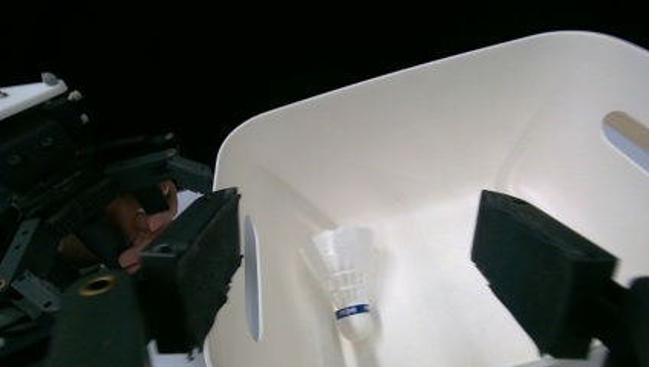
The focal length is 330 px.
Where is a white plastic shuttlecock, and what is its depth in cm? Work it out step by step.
Location: (339, 250)
Edge pixels: (338, 228), (338, 326)
Size in the image = 326 - 228 = 98 px
Physical size ≈ 7.7 cm
Distance = focal length · physical size / size in the image = 330 · 7.7 / 98 = 25.9 cm
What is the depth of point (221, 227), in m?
0.09
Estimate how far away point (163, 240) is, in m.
0.07
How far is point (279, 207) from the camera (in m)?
0.27
